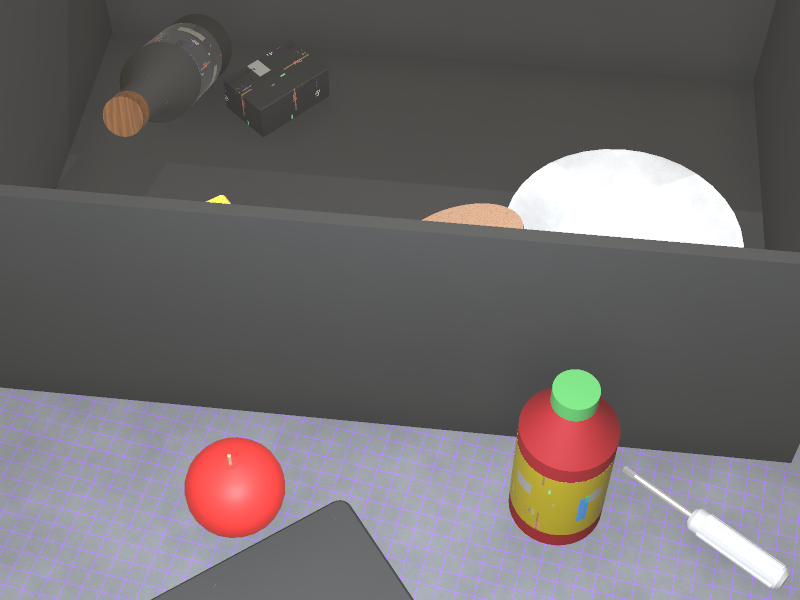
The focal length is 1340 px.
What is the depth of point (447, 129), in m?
1.160
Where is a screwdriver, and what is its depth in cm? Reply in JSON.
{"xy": [724, 539], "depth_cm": 90.6}
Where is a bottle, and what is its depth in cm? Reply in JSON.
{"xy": [563, 460], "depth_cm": 84.1}
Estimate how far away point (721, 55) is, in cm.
117.7
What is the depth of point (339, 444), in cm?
97.1
